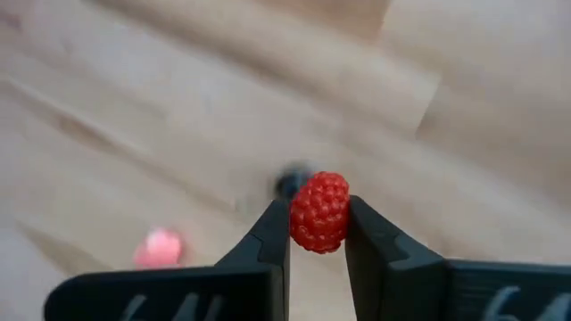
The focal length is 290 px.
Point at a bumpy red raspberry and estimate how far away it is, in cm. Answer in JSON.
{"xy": [318, 212], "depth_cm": 9.7}
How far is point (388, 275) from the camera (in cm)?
6.4
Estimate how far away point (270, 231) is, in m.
0.077
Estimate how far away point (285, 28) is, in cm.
19.7
